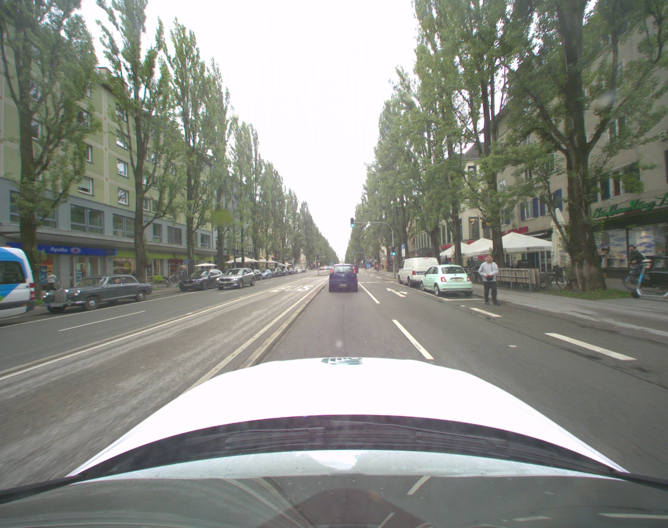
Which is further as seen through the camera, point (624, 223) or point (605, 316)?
point (624, 223)

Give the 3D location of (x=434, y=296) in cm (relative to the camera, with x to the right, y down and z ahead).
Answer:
(455, 157, 1184)

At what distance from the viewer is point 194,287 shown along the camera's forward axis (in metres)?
18.9

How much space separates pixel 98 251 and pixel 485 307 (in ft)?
98.3

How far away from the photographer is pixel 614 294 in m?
9.24

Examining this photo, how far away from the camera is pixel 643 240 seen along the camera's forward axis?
44.2 feet

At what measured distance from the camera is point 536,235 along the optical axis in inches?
784

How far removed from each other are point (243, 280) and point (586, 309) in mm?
19543

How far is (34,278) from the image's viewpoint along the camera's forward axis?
29.1 ft

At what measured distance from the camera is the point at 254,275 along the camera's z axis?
22549 millimetres

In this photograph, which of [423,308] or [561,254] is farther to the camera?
[561,254]

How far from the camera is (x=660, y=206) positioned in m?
12.7

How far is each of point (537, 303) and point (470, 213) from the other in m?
28.2

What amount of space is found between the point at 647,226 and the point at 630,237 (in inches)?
59.1

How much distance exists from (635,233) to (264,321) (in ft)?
65.9

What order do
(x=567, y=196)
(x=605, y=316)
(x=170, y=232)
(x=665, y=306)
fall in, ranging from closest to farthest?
(x=605, y=316) < (x=665, y=306) < (x=567, y=196) < (x=170, y=232)

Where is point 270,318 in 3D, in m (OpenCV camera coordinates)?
(-1.85, 1.51, 6.81)

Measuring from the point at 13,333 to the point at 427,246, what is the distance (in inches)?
1972

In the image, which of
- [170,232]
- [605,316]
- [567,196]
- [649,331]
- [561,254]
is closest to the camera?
[649,331]

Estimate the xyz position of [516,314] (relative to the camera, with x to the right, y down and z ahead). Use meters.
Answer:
(5.28, 1.51, 7.41)

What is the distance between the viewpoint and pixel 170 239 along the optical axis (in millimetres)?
32342

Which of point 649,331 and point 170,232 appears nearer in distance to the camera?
point 649,331

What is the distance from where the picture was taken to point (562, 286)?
11.3m
